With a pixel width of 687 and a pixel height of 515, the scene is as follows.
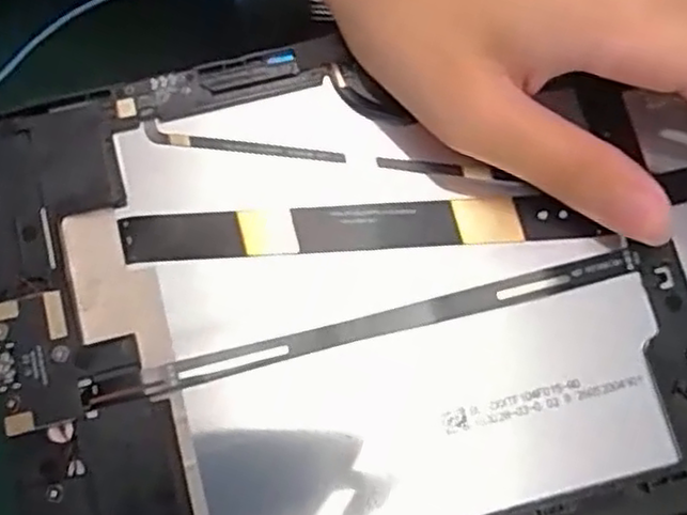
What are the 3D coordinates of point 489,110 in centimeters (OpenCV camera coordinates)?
(3.9, -3.9, 19.8)

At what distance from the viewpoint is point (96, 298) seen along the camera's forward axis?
0.205 meters

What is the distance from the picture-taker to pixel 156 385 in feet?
0.646

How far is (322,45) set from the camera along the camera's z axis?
0.225 meters

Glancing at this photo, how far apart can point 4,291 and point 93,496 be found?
62 millimetres

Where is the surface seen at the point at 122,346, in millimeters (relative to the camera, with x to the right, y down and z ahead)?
(-61, 25, 199)

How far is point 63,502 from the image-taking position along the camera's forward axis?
7.39 inches

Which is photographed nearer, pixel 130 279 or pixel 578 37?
pixel 578 37

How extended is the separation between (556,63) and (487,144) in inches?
1.05

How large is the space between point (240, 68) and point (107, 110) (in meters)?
0.041

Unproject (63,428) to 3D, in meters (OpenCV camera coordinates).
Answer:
(-0.076, 0.047, 0.194)

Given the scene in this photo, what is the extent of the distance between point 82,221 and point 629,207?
152mm

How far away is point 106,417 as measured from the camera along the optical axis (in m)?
0.194

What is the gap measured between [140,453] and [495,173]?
128 mm

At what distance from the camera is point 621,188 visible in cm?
19.8

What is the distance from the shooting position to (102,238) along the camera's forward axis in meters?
0.209

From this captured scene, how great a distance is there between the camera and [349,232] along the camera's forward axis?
0.212 m

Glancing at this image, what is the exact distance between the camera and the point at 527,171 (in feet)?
0.670
